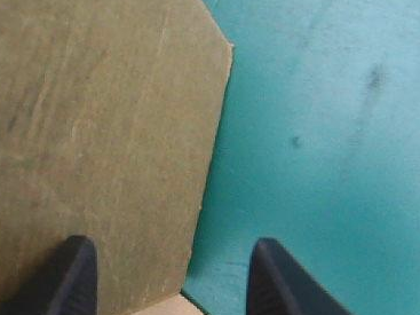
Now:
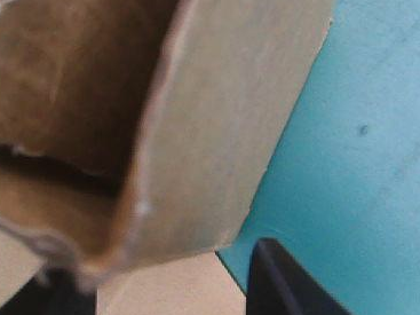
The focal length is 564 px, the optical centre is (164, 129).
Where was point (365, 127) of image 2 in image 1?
[297, 139]
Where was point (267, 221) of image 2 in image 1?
[234, 260]
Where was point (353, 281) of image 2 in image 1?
[334, 295]
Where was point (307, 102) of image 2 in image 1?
[235, 131]
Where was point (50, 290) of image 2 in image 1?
on the gripper
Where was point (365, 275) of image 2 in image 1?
[344, 285]
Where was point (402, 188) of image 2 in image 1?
[351, 188]
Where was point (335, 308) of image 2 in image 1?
on the gripper
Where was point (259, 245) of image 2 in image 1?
on the gripper
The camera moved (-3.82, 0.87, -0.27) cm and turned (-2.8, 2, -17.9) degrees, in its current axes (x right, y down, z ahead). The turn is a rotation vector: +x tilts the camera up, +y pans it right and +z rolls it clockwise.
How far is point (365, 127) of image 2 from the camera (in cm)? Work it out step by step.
Same point in image 1: (297, 139)
Lens distortion: small
Without the rotation = (297, 139) rotated by (2.8, -2, 17.9) degrees = (271, 149)
Parallax in x = 271 - 365 = -94 px
Pixels from centre = 271 - 164 = 107 px
Depth = (focal length * move right - pixels from centre * move ahead) / parallax = (564 * (-3.82) - 107 * (-0.27)) / (-94) = (-2154.48 - (-28.89)) / (-94) = -2125.59 / (-94) = 22.6 cm
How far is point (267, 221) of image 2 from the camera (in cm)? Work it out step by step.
Same point in image 1: (234, 260)
Lens distortion: small
Without the rotation = (234, 260) rotated by (2.8, -2, 17.9) degrees = (175, 243)
Parallax in x = 175 - 267 = -92 px
Pixels from centre = 175 - 164 = 11 px
Depth = (focal length * move right - pixels from centre * move ahead) / parallax = (564 * (-3.82) - 11 * (-0.27)) / (-92) = (-2154.48 - (-2.97)) / (-92) = -2151.51 / (-92) = 23.4 cm
